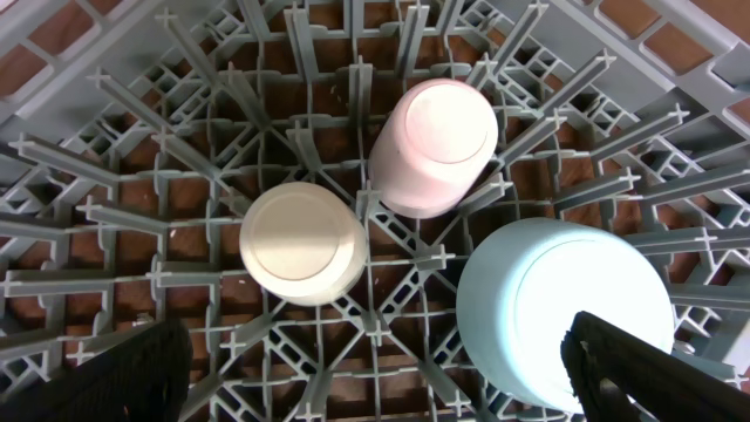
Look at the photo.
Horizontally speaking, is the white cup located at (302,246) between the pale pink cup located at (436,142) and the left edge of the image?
yes
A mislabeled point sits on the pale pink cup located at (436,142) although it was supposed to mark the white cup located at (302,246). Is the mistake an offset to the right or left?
right
